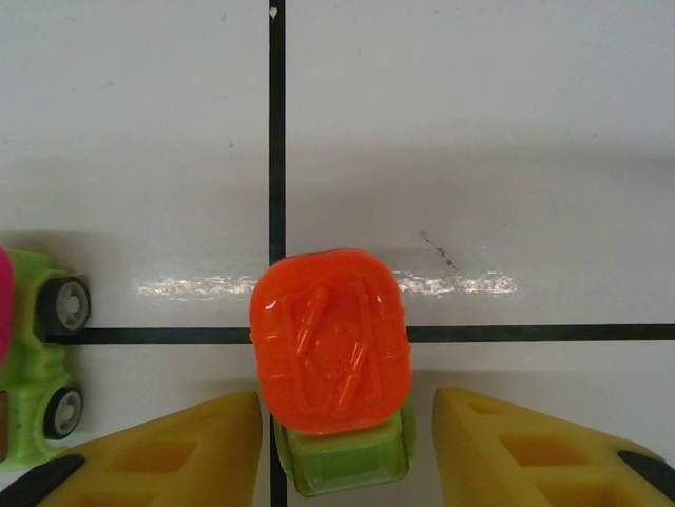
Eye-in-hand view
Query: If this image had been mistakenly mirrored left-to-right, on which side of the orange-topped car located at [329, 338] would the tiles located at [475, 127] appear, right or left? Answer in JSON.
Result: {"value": "left"}
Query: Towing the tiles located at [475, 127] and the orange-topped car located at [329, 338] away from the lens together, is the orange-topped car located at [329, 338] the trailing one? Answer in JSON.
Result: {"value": "yes"}
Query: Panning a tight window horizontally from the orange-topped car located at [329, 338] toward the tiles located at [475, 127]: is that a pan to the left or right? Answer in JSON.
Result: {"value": "right"}
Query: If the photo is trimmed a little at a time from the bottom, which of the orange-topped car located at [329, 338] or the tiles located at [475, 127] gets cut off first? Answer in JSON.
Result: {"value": "the orange-topped car"}
